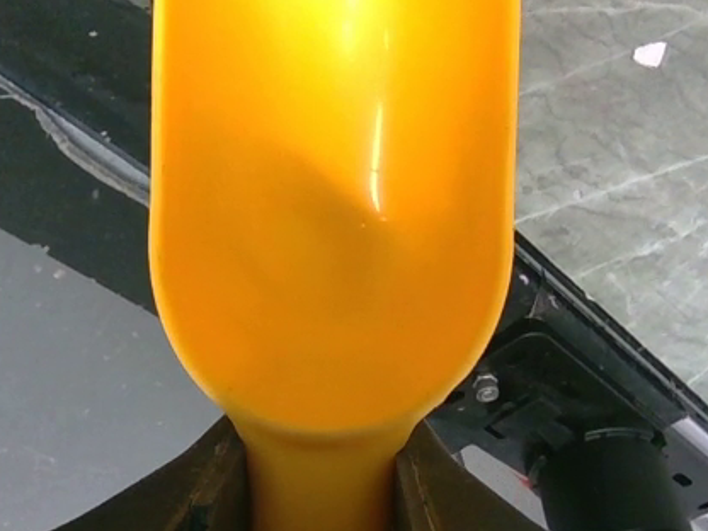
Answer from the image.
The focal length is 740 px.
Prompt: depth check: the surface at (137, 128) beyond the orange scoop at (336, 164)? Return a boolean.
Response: true

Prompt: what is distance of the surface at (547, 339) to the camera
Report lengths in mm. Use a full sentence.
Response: The range from the camera to the surface at (547, 339) is 314 millimetres.

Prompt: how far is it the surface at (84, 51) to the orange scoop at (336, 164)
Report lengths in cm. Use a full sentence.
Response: A string stretched from the surface at (84, 51) to the orange scoop at (336, 164) would measure 14.2 centimetres.

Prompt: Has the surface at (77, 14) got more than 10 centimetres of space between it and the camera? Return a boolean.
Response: true

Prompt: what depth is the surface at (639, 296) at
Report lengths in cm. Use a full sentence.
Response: The surface at (639, 296) lies at roughly 30.8 centimetres from the camera.

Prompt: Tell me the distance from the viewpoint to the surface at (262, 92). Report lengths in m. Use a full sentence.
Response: Looking through the camera, the surface at (262, 92) is about 0.123 metres away.

